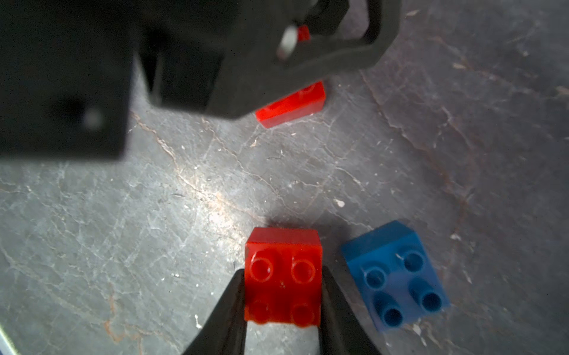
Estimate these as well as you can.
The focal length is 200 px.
> I'd like to know the width of the blue brick @ <393, 273>.
3.1 cm
> How far from the camera would you say the red lego brick @ <284, 245> is?
8.4 cm
